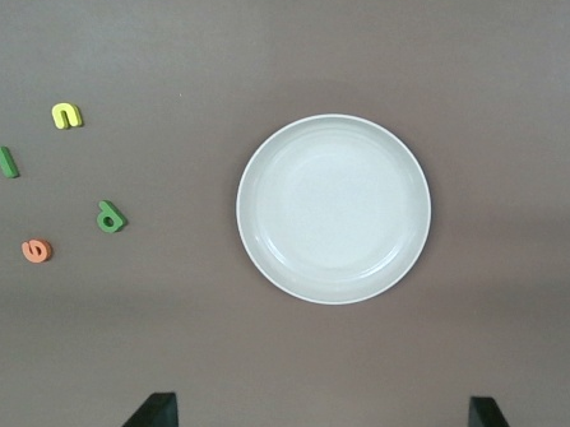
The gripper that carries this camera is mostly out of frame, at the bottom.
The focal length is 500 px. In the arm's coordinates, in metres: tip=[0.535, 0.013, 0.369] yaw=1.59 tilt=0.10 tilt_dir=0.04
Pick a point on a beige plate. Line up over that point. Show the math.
Beige plate: at (334, 209)
Spot straight below the gripper: (345, 210)
Offset right in the image ≈ -0.011 m
Offset up in the image ≈ 0.001 m
Image right, in the arm's axes = (cos(yaw), sin(yaw)) = (cos(1.59), sin(1.59)) = (-0.019, 1.000)
Image up, in the arm's axes = (-sin(yaw), cos(yaw)) = (-1.000, -0.019)
Move = offset right × image right + offset up × image up = -0.011 × (-0.019, 1.000) + 0.001 × (-1.000, -0.019) = (-0.001, -0.011) m
New position = tip + move = (0.535, 0.013) + (-0.001, -0.011) = (0.534, 0.002) m
Distance to move = √((-0.001)² + (-0.011)²) = 0.011 m
Already lined up (within 0.02 m)? 0.011 < 0.02, so yes
